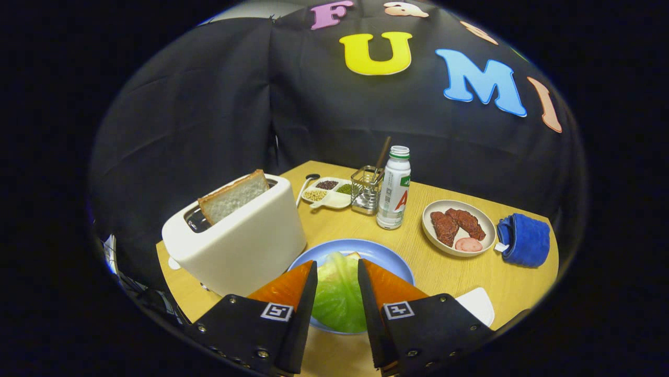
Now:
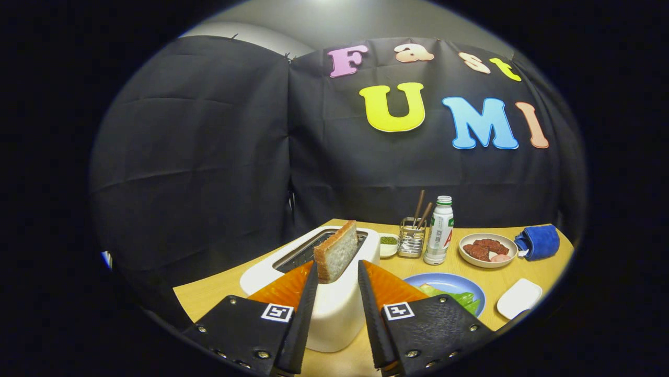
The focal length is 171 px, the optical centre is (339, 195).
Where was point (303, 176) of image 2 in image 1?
[282, 121]
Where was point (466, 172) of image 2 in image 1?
[457, 127]
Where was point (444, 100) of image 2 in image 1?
[437, 51]
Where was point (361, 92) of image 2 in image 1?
[342, 40]
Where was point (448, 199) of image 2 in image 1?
[404, 151]
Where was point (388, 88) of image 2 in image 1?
[371, 35]
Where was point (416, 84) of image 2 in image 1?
[404, 34]
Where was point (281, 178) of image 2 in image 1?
[261, 125]
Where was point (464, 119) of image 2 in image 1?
[461, 72]
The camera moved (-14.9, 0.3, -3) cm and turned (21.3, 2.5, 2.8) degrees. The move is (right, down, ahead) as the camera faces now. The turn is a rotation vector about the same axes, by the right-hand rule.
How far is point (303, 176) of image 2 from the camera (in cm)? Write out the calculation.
Same point in image 1: (282, 121)
Lens distortion: too large to triangulate
Depth: about 88.5 cm
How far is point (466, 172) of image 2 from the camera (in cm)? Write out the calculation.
Same point in image 1: (457, 127)
Lens distortion: too large to triangulate
Depth: about 55.7 cm
